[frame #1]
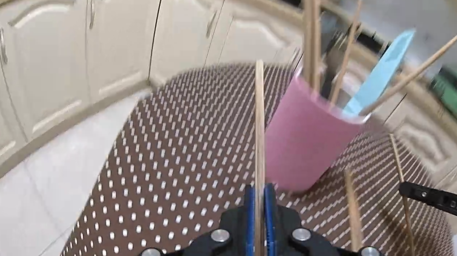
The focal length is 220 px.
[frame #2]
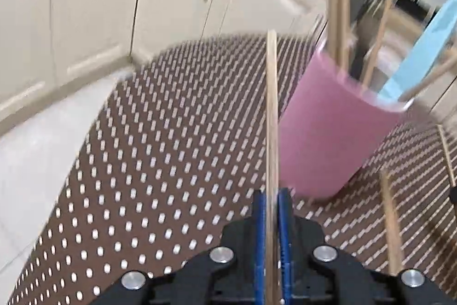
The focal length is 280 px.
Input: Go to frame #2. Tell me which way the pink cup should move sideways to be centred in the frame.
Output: left
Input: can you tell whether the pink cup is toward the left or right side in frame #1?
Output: right
